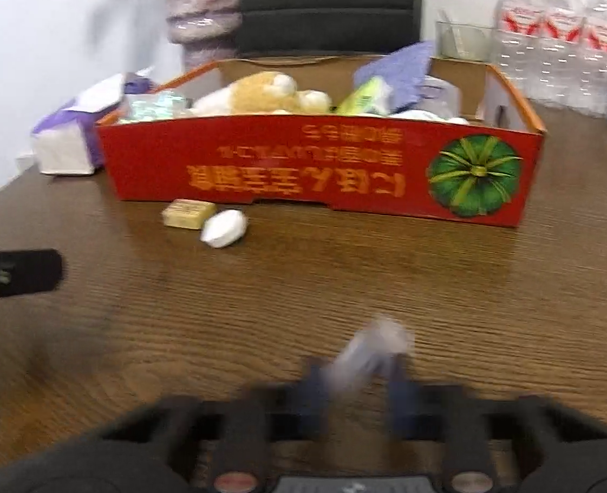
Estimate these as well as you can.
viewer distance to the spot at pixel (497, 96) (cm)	33.1
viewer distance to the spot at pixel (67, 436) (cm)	15.1
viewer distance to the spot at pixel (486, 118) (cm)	38.0
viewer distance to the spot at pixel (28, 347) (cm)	19.9
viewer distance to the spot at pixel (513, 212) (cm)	23.7
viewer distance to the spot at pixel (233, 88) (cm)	30.9
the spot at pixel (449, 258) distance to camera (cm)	22.5
